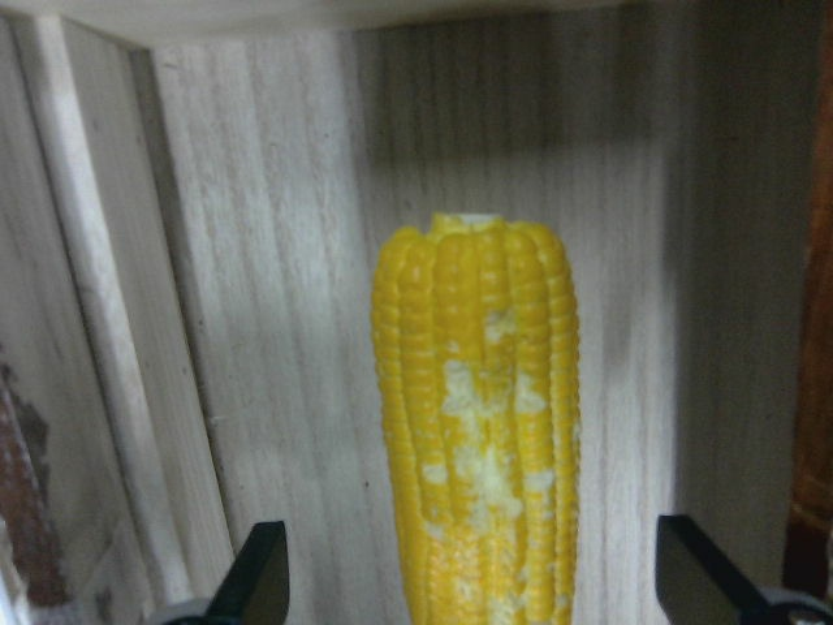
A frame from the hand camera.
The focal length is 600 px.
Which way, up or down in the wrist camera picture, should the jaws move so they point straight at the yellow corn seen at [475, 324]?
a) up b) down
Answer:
a
